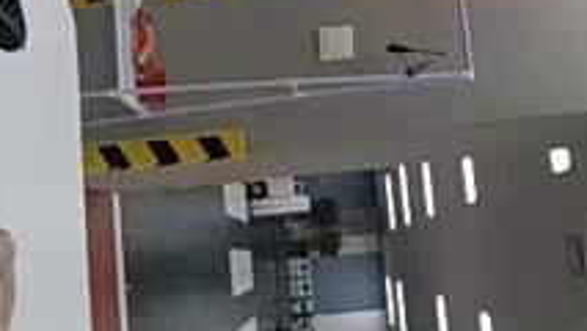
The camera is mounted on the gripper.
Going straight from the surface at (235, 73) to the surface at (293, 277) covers 8.60 m.
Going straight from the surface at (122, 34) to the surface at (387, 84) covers 0.90 m.
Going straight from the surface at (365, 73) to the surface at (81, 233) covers 1.73 m.
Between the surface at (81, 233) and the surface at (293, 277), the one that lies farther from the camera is the surface at (293, 277).
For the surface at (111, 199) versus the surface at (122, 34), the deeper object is the surface at (111, 199).
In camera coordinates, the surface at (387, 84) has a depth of 2.08 m.
